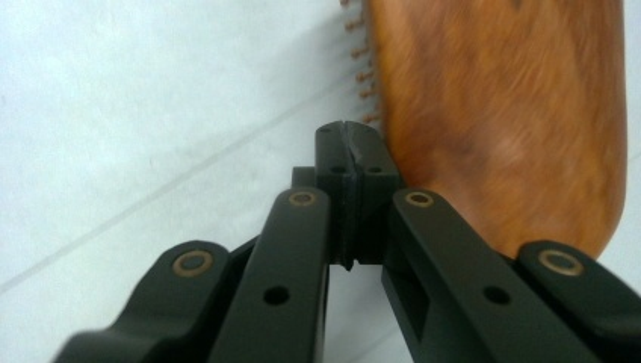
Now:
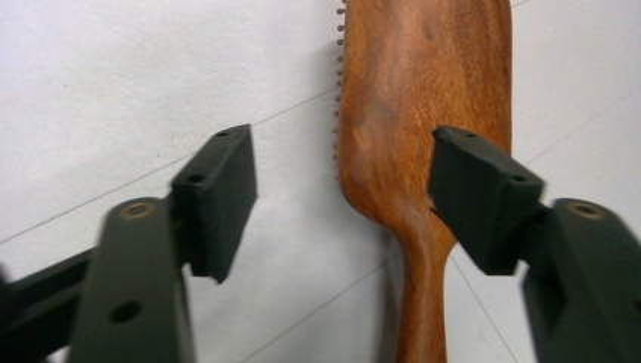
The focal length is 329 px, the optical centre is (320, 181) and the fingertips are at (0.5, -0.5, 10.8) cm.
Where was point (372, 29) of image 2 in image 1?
[421, 12]
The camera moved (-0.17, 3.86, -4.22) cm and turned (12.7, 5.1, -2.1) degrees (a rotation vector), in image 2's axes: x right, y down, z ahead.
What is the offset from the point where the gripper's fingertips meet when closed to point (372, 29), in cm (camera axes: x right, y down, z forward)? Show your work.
In image 1: (421, 12)
Lens distortion: small
Corrected for the turn = (421, 12) rotated by (-12.7, -5.1, 2.1) degrees = (387, 101)
Shift in y = 101 - 29 = 72 px
Pixels from centre = 101 - 181 = -80 px
Depth = (focal length · move down - pixels from centre · move ahead) / shift = (329 · 3.86 - (-80) · (-4.22)) / 72 = (1269.94 - 337.6) / 72 = 932.34 / 72 = 12.9 cm
Right of the camera = (x - centre x) · depth / focal length = (372 - 320) · 12.9 / 329 = 2.0 cm
Down from the camera = (y - centre y) · depth / focal length = (29 - 181) · 12.9 / 329 = -6.0 cm
From the fingertips = (right, down, depth) - fingertips = (2.0, -6.0, 12.9) - (0.5, -0.5, 10.8) = (1.5, -5.5, 2.1) cm
Between the fingers? no
